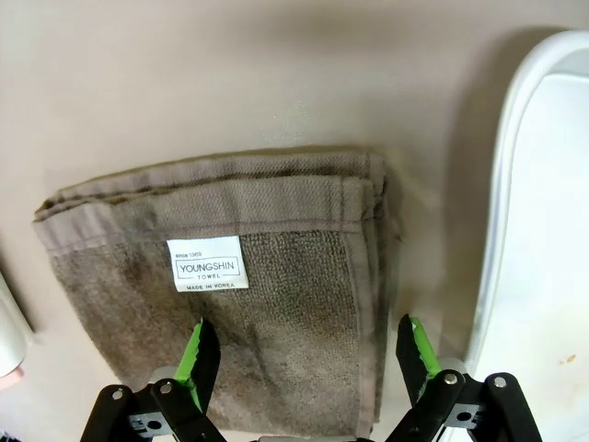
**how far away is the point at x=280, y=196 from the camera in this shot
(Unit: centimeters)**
11 centimeters

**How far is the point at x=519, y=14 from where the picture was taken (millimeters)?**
87 millimeters

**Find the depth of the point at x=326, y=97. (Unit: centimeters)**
11 centimeters

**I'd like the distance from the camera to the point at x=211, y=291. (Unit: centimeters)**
14 centimeters

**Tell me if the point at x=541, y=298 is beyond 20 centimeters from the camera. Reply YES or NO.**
NO

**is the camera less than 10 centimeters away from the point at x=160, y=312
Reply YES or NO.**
NO

